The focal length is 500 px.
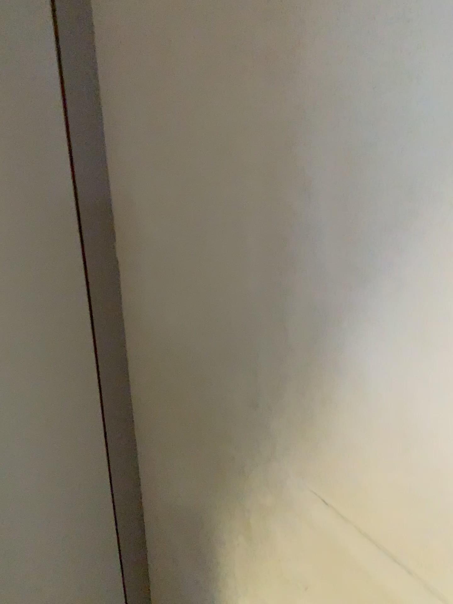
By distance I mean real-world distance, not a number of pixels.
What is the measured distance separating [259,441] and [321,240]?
0.73 feet

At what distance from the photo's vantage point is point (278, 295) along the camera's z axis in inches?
16.0

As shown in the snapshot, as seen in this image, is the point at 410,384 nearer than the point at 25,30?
Yes

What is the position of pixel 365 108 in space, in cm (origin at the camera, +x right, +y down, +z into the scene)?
(8, -11, 30)

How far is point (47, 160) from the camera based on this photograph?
631mm

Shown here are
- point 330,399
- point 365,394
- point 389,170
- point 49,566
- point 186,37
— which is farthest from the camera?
point 49,566

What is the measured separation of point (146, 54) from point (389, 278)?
1.21 feet

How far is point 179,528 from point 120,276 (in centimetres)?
38

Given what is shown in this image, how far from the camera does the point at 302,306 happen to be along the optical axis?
386 mm

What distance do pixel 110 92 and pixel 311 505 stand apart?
51 centimetres

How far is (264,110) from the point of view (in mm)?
375

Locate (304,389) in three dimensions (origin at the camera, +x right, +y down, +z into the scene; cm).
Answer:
(6, 8, 40)

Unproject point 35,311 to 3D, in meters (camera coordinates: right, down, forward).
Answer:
(-0.25, 0.02, 0.67)

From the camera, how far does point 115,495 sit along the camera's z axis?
0.84m

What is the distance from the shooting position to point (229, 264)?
46 cm

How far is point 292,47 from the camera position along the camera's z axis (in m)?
0.34

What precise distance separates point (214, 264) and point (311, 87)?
0.20 meters

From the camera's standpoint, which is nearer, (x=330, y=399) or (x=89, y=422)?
(x=330, y=399)

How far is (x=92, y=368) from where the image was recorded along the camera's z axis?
749 mm

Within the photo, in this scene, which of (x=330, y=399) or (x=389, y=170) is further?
(x=330, y=399)

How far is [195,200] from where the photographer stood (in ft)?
1.62

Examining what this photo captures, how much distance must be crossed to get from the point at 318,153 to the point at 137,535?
79 cm

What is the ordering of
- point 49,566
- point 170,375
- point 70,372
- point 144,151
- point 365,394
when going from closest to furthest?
point 365,394
point 144,151
point 170,375
point 70,372
point 49,566
